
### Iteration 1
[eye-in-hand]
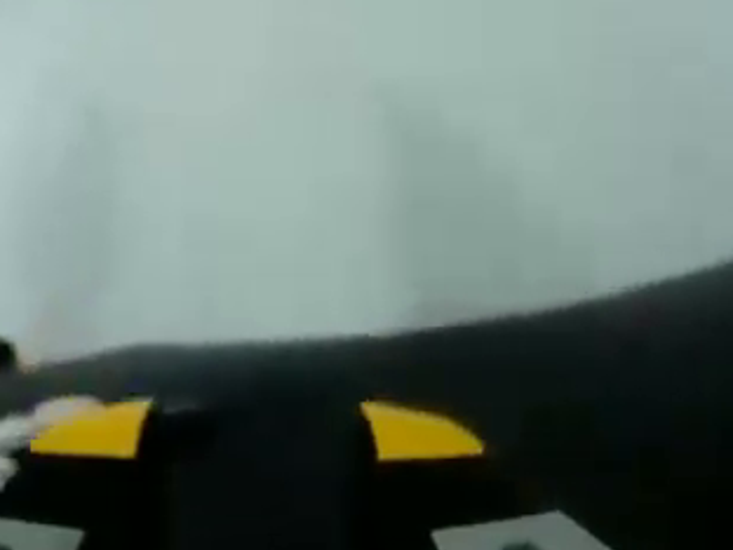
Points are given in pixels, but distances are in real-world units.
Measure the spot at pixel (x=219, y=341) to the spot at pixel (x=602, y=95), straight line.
Straight line: 0.674 m.


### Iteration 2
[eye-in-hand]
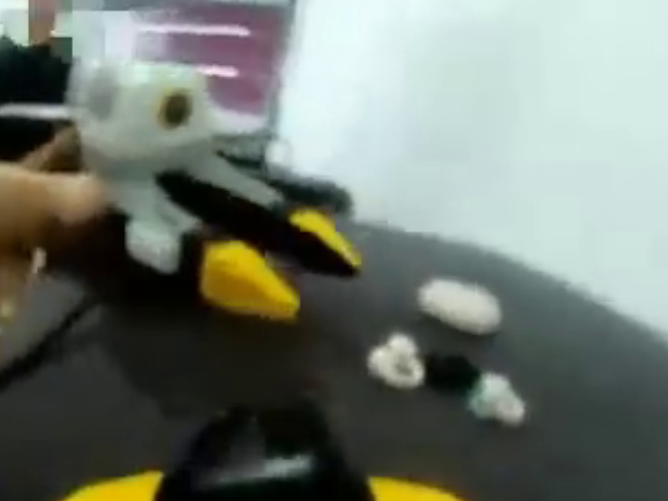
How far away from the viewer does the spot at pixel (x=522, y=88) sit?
The spot at pixel (x=522, y=88) sits about 0.792 m away.

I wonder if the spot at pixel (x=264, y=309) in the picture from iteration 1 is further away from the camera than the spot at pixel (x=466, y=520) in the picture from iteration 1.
yes

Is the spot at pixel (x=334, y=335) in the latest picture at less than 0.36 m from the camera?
yes


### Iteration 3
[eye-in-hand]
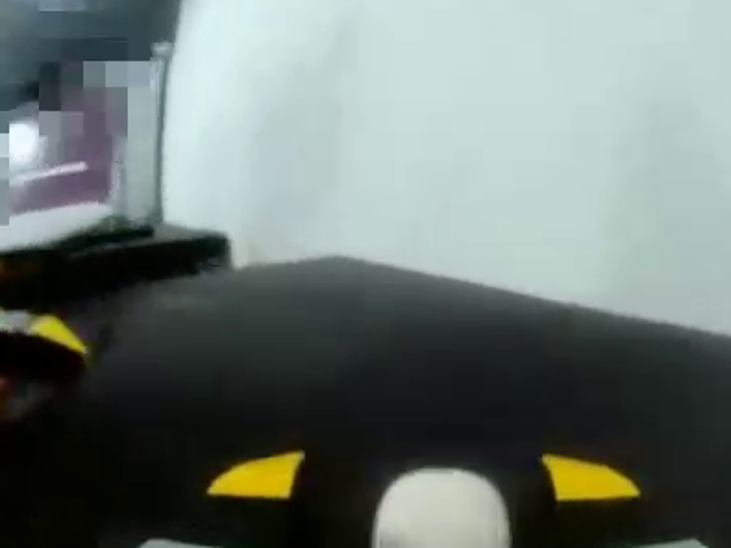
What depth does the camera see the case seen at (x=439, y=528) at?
The case seen at (x=439, y=528) sits about 0.121 m away.

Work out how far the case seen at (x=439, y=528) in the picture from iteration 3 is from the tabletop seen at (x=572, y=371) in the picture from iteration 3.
approx 0.212 m

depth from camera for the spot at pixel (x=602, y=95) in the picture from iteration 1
About 0.493 m.

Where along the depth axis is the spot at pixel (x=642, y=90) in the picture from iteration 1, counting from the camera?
Its depth is about 0.470 m.

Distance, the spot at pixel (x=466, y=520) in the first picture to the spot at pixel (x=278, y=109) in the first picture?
Roughly 0.678 m in a straight line.

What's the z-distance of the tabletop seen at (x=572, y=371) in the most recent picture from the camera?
The camera is 0.278 m from the tabletop seen at (x=572, y=371) in the most recent picture.

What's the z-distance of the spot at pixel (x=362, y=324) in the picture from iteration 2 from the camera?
Roughly 0.296 m.

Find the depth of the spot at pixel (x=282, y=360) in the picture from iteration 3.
0.325 m, roughly.

